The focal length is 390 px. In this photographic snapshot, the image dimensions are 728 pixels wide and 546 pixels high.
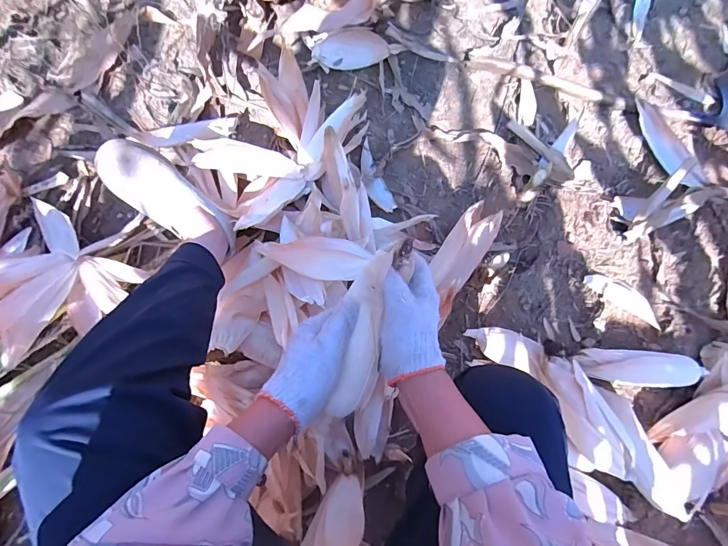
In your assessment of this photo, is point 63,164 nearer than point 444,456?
No

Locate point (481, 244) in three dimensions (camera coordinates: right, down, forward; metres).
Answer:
(0.221, -0.055, 0.743)

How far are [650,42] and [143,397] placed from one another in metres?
1.26

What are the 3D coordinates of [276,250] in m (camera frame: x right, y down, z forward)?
(-0.153, -0.040, 0.687)

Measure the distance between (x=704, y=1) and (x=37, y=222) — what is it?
64.36 inches

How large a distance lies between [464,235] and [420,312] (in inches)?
14.88

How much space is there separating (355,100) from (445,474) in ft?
2.00

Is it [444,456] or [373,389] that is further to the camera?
[373,389]

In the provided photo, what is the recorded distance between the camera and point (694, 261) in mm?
777

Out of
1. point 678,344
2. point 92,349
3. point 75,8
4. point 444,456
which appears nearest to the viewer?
point 444,456

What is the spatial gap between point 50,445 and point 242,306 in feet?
1.30

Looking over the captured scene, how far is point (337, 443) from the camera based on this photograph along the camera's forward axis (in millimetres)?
668

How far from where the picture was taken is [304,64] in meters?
0.89

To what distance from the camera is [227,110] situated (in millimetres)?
888

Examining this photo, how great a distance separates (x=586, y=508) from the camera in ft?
2.08

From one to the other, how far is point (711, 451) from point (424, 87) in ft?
2.84

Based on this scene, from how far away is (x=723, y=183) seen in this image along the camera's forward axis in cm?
82.9

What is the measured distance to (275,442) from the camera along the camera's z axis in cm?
35.7

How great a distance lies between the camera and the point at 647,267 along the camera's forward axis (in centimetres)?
78.6

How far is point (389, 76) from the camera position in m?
0.89

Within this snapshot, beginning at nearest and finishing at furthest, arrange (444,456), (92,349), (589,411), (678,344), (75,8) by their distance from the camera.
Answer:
(444,456), (92,349), (589,411), (678,344), (75,8)

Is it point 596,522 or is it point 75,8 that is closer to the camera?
point 596,522

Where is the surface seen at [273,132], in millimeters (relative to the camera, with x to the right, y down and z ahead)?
(-198, -308, 865)
